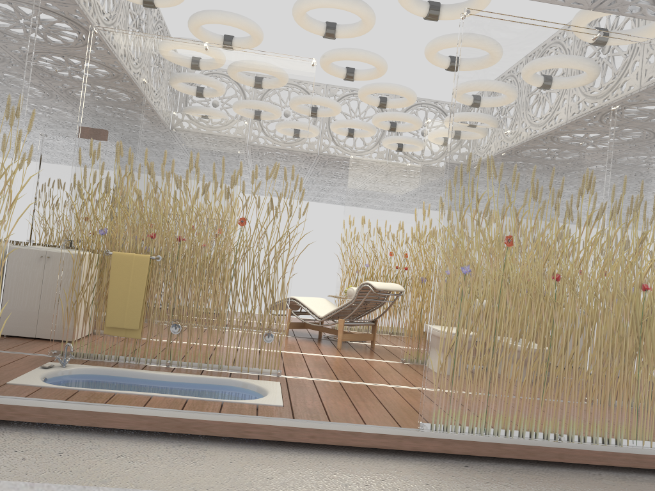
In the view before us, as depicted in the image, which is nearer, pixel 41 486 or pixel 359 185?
pixel 41 486

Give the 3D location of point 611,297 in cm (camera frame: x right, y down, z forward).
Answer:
(179, 33, 356)

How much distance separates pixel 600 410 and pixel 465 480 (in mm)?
1053

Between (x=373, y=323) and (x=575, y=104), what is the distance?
393 cm

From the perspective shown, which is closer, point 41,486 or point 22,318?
point 41,486

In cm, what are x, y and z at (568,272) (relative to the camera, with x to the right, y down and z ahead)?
(150, 17, 353)

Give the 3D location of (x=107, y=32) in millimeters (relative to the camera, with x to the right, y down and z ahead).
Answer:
(-1730, -1675, 4466)

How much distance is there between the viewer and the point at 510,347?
3480 mm

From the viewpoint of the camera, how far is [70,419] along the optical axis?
126 inches

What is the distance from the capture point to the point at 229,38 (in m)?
5.66

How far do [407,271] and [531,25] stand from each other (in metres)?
5.29

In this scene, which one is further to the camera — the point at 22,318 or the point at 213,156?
the point at 22,318

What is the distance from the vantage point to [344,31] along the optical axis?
5077 millimetres

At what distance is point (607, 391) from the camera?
3545 mm

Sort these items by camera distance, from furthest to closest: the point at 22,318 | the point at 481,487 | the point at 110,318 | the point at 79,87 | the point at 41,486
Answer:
1. the point at 79,87
2. the point at 22,318
3. the point at 110,318
4. the point at 481,487
5. the point at 41,486

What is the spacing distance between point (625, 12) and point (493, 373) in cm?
250

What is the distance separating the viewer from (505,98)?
3512mm

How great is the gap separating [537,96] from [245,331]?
273 cm

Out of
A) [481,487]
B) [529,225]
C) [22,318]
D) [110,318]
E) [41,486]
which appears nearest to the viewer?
[41,486]

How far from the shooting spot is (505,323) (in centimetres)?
348

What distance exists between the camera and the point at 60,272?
173 inches

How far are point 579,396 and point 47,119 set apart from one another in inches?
208

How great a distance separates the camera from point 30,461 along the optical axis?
108 inches
